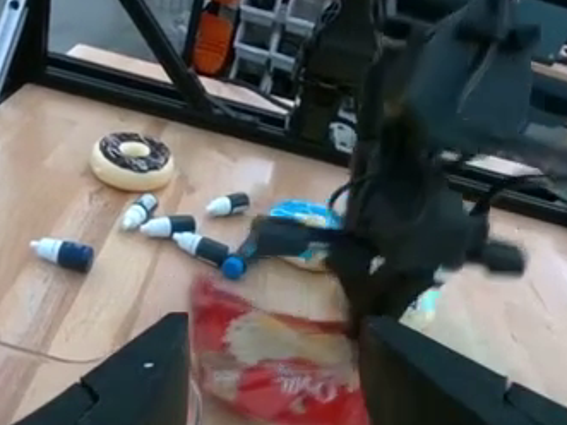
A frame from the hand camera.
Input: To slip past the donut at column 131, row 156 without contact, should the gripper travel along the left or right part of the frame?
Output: right
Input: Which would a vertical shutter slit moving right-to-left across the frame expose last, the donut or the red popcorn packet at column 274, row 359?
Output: the donut
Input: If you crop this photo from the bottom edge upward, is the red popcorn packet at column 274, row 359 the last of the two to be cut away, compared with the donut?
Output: no
